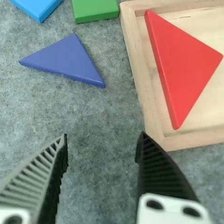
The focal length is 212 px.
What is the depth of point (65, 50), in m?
0.130
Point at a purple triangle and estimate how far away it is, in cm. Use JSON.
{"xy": [65, 61], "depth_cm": 12.8}
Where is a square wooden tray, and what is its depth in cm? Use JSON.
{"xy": [140, 89], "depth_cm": 12.3}
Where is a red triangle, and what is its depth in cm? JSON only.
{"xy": [179, 65], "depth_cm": 12.8}
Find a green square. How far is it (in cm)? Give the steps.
Pixel: (93, 9)
Edges: (73, 11), (119, 11)
Size in the image = 119 - 73 = 46 px
True size ≈ 3.0 cm
Depth = focal length * true size / size in the image = 212 * 3.0 / 46 = 13.8 cm
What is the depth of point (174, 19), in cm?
13.9
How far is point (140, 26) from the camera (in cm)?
13.7
